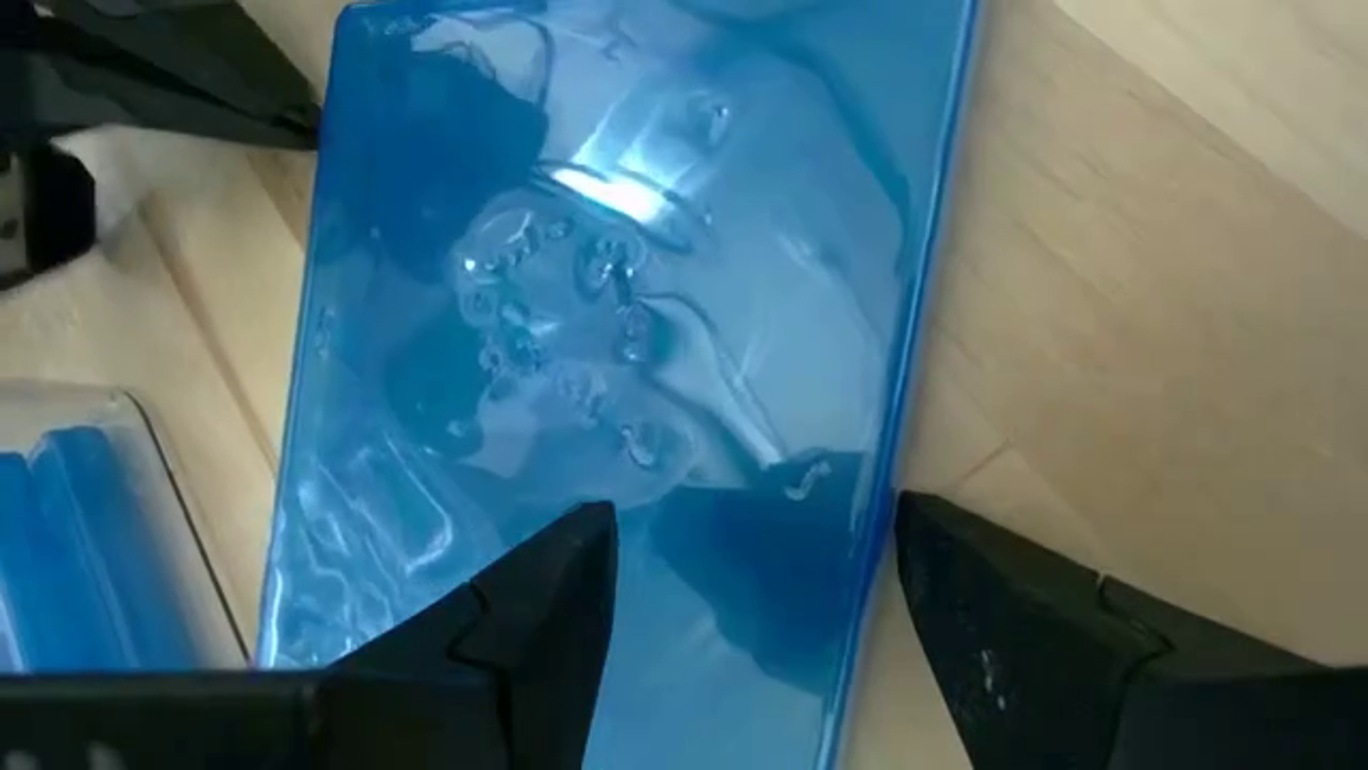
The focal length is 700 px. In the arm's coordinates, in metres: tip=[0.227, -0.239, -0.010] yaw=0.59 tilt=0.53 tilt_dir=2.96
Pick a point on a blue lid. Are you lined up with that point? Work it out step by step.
Blue lid: pixel (629, 195)
Going straight down, the gripper lands at: (761, 509)
Gap right in the image ≈ -0.024 m
Gap up in the image ≈ 0.054 m
Image right, in the arm's axes = (cos(yaw), sin(yaw)) = (cos(0.59), sin(0.59)) = (0.831, 0.556)
Image up, in the arm's axes = (-sin(yaw), cos(yaw)) = (-0.556, 0.831)
Move = gap right × image right + gap up × image up = -0.024 × (0.831, 0.556) + 0.054 × (-0.556, 0.831) = (-0.050, 0.032) m
Target = tip + move = (0.227, -0.239) + (-0.050, 0.032) = (0.177, -0.207) m
Distance to move = √((-0.050)² + 0.032²) = 0.059 m
Lined up (within 0.02 m)? 0.059 ≥ 0.02, so no
